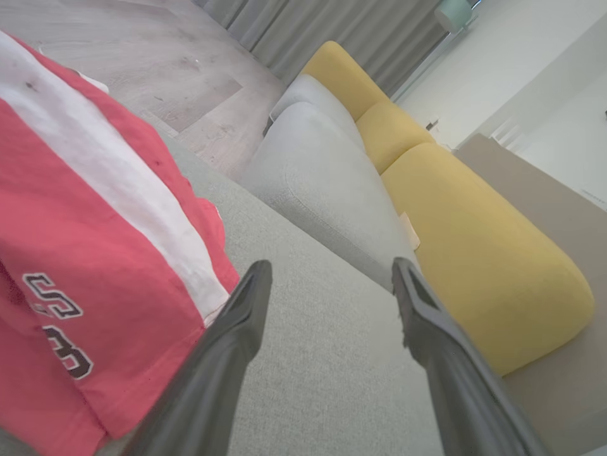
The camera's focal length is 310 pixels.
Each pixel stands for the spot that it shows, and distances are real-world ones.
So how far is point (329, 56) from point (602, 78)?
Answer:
approx 191.5 cm
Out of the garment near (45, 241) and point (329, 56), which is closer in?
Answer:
The garment near (45, 241) is the nearer one.
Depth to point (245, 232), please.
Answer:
Somewhere near 35.9 cm.
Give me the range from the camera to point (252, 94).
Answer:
Point (252, 94) sits about 231.1 cm away.
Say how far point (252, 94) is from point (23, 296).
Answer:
I get 239.8 cm.
